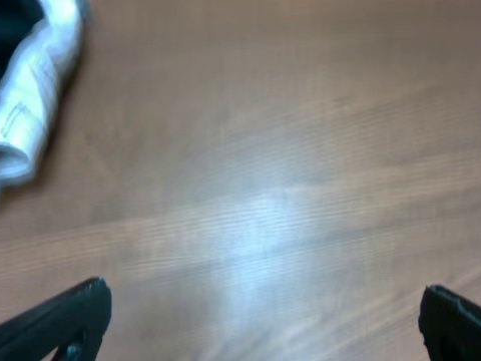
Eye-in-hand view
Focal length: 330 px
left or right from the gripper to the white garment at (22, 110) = left
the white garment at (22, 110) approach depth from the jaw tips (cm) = 24
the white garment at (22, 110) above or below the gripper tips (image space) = above
